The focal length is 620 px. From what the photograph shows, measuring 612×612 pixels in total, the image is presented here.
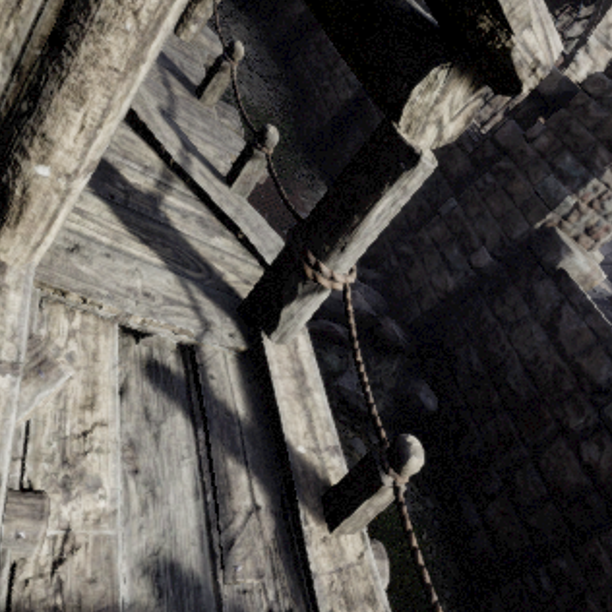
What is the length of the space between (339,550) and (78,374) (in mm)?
1727

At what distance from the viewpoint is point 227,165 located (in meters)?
5.87

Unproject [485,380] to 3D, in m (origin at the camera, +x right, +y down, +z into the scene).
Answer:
(2.32, 0.89, 8.94)

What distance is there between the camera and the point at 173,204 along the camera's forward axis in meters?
4.76

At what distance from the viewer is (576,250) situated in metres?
8.57

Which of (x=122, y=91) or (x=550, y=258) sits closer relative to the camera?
(x=122, y=91)

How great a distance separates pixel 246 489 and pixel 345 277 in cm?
137

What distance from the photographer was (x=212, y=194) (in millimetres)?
5115

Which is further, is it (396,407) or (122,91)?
(396,407)

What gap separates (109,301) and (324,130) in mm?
10386

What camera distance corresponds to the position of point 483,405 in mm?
8857

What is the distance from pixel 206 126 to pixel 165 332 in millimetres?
2952

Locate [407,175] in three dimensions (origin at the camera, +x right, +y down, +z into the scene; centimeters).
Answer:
(57, -77, 354)

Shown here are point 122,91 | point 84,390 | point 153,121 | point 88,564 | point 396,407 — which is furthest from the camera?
point 396,407

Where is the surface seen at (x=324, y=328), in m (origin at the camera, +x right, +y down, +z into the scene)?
(0.20, 0.23, 8.72)

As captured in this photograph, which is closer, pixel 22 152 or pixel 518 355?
pixel 22 152

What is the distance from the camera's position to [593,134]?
8.41m

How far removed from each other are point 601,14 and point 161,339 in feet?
29.1

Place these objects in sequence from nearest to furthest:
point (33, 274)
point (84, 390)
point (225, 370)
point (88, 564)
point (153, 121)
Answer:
1. point (88, 564)
2. point (33, 274)
3. point (84, 390)
4. point (225, 370)
5. point (153, 121)

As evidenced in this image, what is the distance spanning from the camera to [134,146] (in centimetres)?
484

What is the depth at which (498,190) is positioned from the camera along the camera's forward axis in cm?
925

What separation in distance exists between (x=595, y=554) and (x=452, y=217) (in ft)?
15.2

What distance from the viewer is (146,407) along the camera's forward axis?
3.58m
